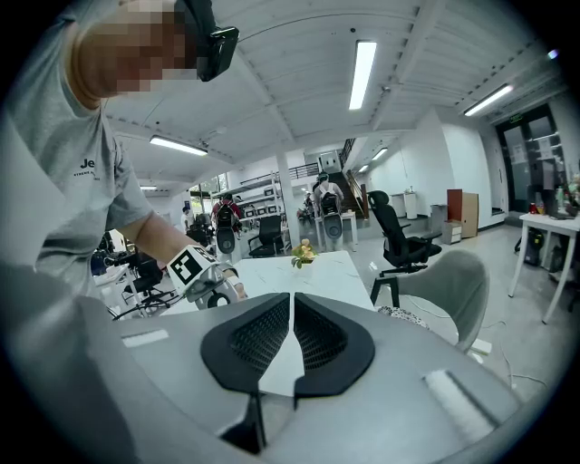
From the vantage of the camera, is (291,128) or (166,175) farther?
(166,175)

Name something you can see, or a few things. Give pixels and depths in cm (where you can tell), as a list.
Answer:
- tabletop (316, 271): 57.9 cm
- grey chair (445, 280)

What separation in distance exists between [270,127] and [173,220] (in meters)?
5.216

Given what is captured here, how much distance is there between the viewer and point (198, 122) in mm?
1859

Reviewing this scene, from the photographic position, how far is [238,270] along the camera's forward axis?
2.424 ft

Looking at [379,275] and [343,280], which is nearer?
[343,280]

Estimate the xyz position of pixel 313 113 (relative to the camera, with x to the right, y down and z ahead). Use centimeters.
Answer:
(47.8, -221.4, 230.2)

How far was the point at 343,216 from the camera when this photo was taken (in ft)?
8.481

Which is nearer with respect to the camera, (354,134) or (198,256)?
(198,256)

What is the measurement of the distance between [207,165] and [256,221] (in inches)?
97.16

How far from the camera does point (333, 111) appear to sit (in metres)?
2.229

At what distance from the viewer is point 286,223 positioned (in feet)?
12.040

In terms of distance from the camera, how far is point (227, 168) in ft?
12.634

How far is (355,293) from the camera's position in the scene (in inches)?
14.98

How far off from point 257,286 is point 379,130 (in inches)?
159.37

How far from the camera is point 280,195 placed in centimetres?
361.4

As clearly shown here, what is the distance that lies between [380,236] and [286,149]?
3319mm

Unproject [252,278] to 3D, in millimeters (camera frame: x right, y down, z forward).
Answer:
(-176, 262, 614)
